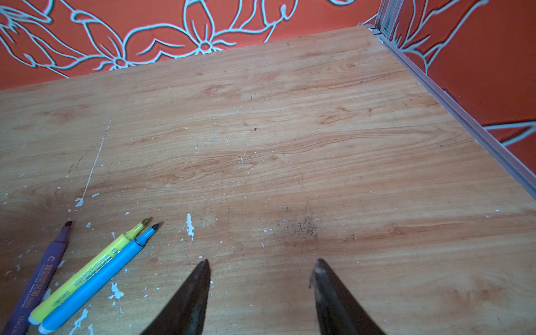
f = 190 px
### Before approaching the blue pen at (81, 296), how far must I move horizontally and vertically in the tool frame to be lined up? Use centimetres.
Left: 17.9 centimetres and down: 10.9 centimetres

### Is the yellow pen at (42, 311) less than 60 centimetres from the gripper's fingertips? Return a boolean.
True

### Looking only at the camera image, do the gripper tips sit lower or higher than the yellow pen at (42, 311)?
Higher

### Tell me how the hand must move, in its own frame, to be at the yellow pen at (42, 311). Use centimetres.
Left: 21.2 centimetres, down: 11.6 centimetres and forward: 4.2 centimetres

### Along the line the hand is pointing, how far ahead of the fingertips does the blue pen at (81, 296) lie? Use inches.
2.0 inches

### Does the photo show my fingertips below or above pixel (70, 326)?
Above

